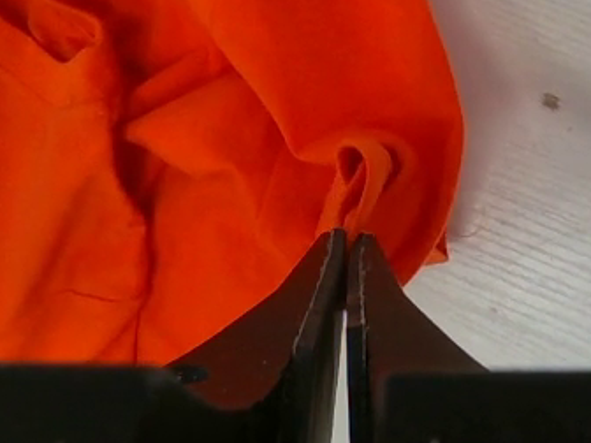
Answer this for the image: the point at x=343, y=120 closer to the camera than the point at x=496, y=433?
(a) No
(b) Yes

(a) No

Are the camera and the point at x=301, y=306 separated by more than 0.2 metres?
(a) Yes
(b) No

(b) No

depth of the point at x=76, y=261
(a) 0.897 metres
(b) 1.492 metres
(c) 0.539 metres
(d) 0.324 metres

(d) 0.324 metres

